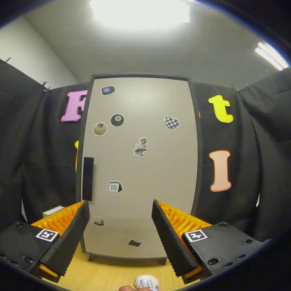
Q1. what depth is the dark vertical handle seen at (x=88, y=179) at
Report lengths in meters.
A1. Measured from the camera, the dark vertical handle seen at (x=88, y=179) is 0.334 meters away.

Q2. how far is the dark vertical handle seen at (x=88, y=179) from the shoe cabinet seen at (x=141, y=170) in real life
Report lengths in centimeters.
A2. The 3D distance between the shoe cabinet seen at (x=141, y=170) and the dark vertical handle seen at (x=88, y=179) comes to 15.4 centimeters.

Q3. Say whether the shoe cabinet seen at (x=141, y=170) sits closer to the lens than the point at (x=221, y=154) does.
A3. yes

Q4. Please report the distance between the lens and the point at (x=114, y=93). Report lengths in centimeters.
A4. The camera sees the point at (x=114, y=93) at a depth of 41.6 centimeters.

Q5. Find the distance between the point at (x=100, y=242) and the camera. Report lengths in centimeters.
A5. The point at (x=100, y=242) sits 32.1 centimeters from the camera.

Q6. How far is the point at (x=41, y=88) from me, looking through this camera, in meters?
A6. The point at (x=41, y=88) is at a depth of 0.964 meters.

